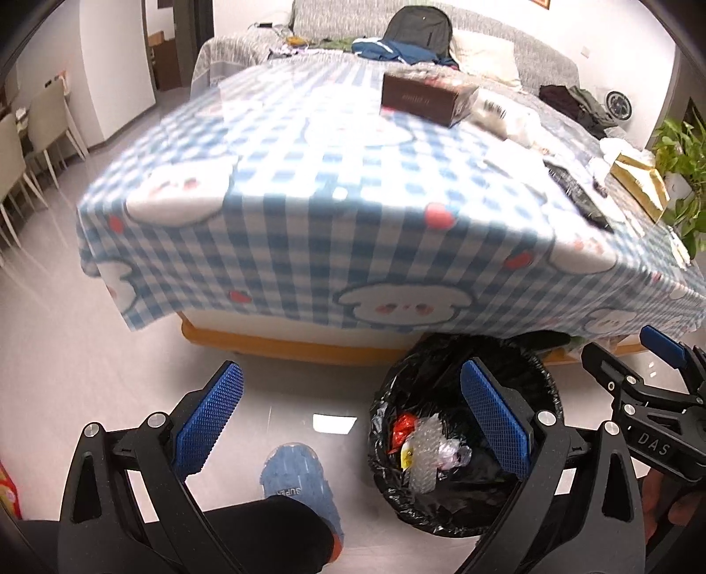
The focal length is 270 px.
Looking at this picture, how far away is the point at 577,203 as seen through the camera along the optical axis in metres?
0.200

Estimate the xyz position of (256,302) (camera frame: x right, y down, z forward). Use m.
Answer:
(-0.093, 0.012, 0.259)

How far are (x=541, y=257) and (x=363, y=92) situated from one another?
1.055 feet

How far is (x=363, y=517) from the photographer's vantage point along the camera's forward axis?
1.299 ft

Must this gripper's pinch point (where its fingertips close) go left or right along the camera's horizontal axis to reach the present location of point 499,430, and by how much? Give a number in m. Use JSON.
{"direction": "right", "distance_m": 0.050}

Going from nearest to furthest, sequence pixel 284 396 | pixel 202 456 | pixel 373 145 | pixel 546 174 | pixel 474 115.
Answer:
pixel 202 456 < pixel 373 145 < pixel 546 174 < pixel 474 115 < pixel 284 396

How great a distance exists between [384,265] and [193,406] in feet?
0.520

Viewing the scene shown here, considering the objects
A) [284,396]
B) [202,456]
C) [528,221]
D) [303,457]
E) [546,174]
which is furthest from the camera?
[284,396]

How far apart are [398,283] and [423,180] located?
84 millimetres

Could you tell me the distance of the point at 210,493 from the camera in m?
0.390

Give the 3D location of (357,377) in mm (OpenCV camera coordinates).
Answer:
(14, 188, 566)

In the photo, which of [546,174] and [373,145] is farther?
[546,174]

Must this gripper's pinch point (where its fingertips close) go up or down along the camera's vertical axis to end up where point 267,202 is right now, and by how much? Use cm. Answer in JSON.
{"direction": "up", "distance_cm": 9.0}

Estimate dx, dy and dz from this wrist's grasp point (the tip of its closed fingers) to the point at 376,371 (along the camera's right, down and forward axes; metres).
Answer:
(0.057, 0.143, 0.447)

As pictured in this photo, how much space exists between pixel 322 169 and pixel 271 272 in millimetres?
91

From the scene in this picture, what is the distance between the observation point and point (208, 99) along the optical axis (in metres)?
0.306

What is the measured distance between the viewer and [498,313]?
24.7 centimetres

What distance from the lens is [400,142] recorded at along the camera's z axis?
0.215m

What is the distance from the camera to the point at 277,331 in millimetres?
388

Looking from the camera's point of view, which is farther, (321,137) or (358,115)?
(358,115)

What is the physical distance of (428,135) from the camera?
0.232m

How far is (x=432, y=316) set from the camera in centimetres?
25.8

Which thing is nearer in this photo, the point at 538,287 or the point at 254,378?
the point at 538,287

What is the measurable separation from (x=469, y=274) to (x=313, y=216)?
0.128m

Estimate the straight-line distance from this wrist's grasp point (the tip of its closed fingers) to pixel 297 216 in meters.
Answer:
0.094

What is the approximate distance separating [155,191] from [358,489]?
1.860 ft

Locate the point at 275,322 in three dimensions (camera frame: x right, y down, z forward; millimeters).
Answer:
(-103, 44, 360)
